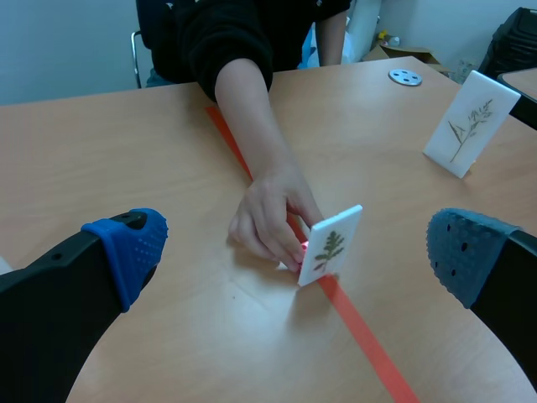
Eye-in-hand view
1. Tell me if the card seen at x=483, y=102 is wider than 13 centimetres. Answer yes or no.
no
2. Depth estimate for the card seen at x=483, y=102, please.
Depth: 45.7 centimetres.
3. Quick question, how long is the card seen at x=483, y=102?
Looks like 14.4 centimetres.
